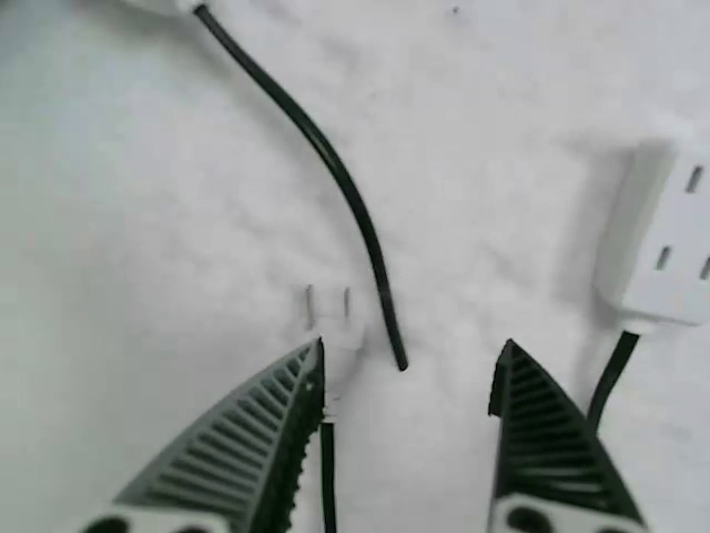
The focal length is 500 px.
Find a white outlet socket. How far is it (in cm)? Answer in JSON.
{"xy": [666, 244], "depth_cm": 15.0}
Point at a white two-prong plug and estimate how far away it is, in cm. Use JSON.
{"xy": [328, 313], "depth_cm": 17.3}
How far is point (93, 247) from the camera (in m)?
0.168
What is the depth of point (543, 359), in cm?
17.6
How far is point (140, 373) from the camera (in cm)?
19.4
